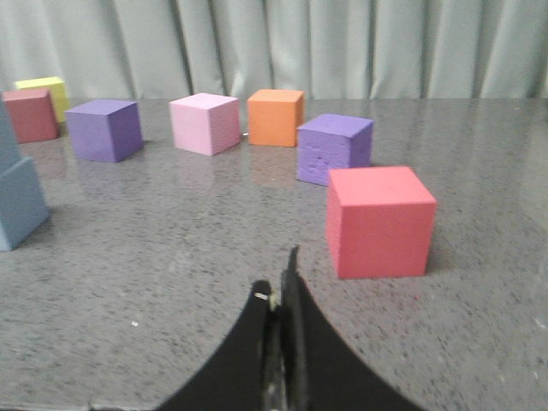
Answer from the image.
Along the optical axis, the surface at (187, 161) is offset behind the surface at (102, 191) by 0.070 meters.
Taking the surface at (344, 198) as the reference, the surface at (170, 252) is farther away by 0.055 meters.
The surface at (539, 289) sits 0.281 meters from the camera.
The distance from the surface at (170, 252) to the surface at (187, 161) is 0.195 meters.
